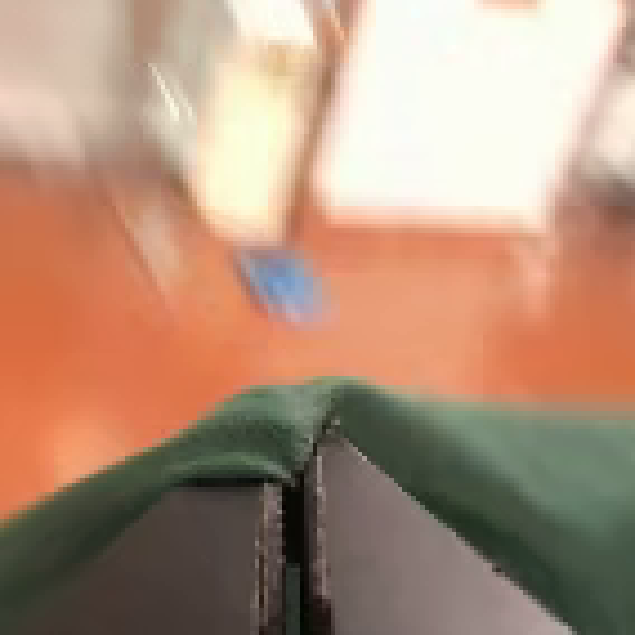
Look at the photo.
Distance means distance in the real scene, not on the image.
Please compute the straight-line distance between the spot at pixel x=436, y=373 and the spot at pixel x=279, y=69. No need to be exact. around 0.8 m
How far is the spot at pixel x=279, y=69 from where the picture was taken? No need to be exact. around 2.4 m
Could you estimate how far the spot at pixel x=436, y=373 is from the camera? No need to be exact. around 2.1 m
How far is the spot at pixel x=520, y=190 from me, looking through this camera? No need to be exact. around 2.9 m
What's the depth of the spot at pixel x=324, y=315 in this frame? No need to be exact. around 2.2 m
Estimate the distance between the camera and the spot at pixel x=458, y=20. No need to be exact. around 2.5 m
